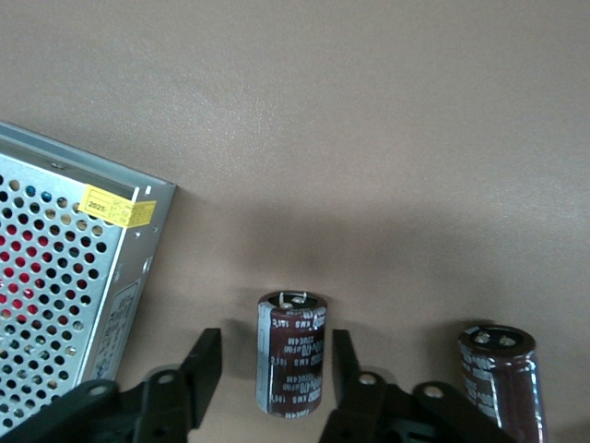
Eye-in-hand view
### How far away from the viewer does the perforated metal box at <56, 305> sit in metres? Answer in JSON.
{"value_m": 0.136}

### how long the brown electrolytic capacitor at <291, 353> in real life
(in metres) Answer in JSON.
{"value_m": 0.053}

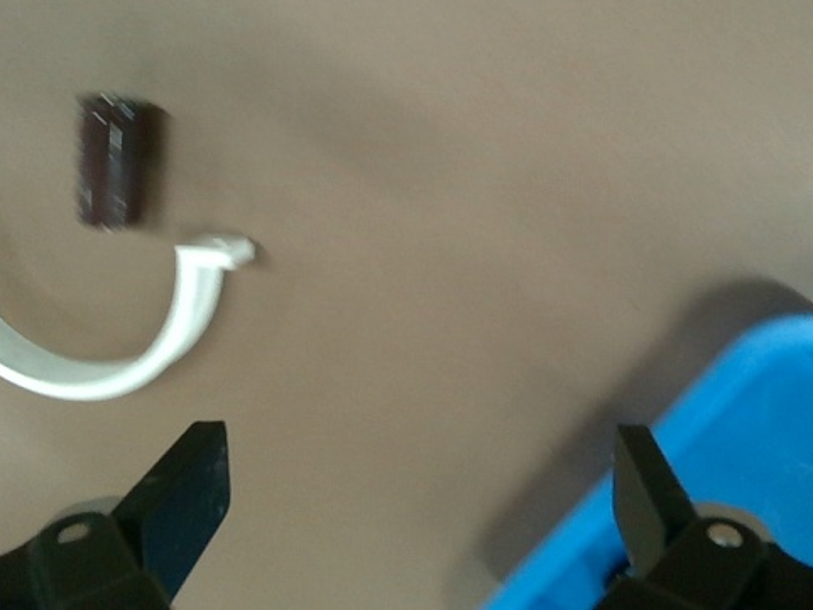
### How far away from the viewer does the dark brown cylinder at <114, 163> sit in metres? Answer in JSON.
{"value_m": 0.308}

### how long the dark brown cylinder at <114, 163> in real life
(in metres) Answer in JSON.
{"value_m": 0.063}

